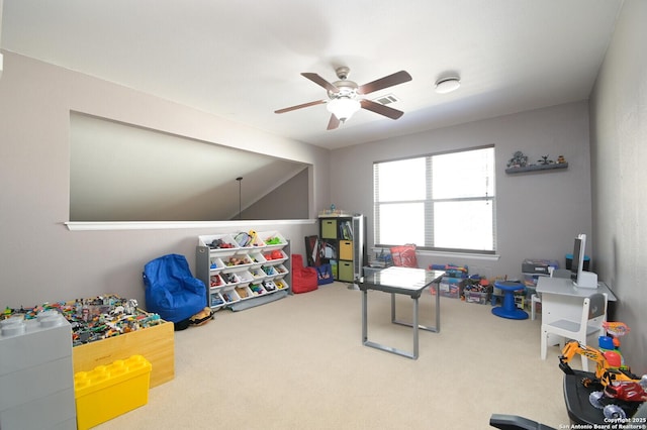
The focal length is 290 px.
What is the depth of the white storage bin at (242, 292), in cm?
408.6
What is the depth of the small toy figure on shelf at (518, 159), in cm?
397.3
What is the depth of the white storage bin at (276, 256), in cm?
459.8
